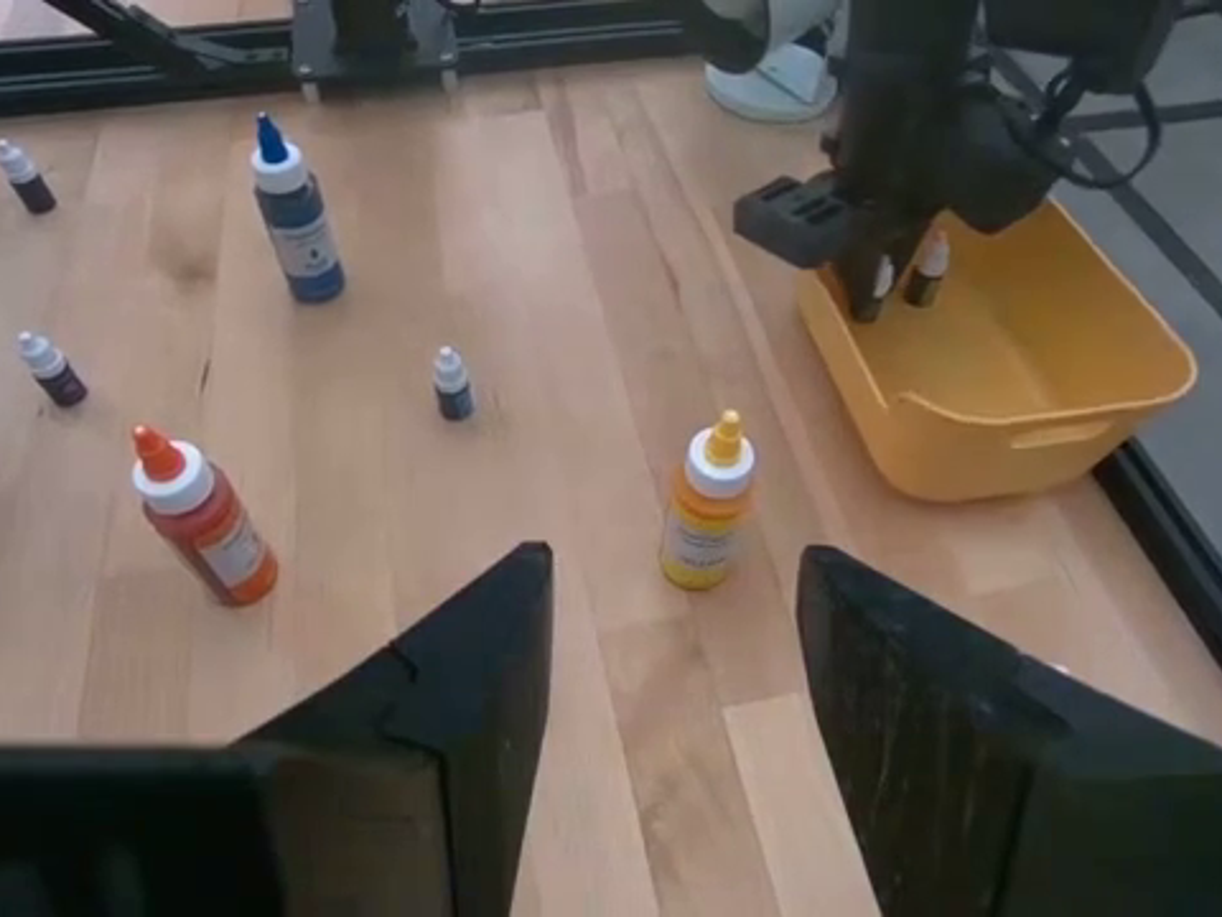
Q1. What is the distance between the bin at column 1001, row 383 and the blue bottle at column 283, row 182, measured point to point?
A1. 16.6 in

Q2. Estimate the orange bottle at column 192, row 505's real width, not how big it looks in the image.
A2. 1.3 in

Q3. What's the camera's distance to the bin?
A3. 19.0 in

Q4. How far does the orange bottle at column 192, row 505 lie from the point of view of this shot?
A4. 13.0 in

